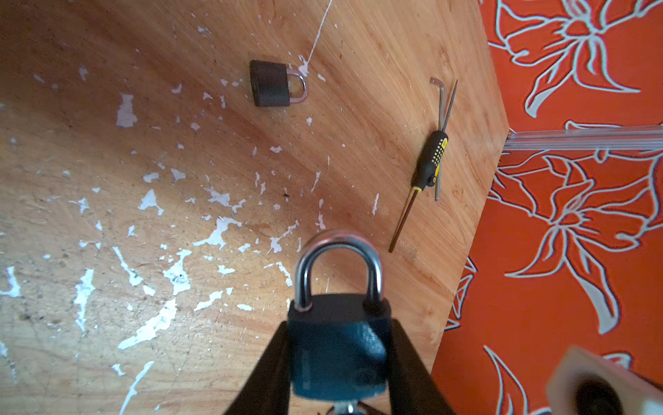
How far away from the viewer does pixel 524,235 sit?
[a] 57.6 cm
[b] 223.6 cm
[c] 113.5 cm
[d] 440.3 cm
Answer: [a] 57.6 cm
What's nearer the camera in this picture, pixel 157,290 or pixel 577,149?
[a] pixel 157,290
[b] pixel 577,149
Answer: [a] pixel 157,290
Camera distance of pixel 372,102?
[a] 28.6 cm
[b] 14.8 cm
Answer: [a] 28.6 cm
Estimate how far from the lens pixel 99,305 is.
[a] 9.5 cm
[b] 24.0 cm
[c] 38.2 cm
[d] 15.1 cm
Answer: [d] 15.1 cm
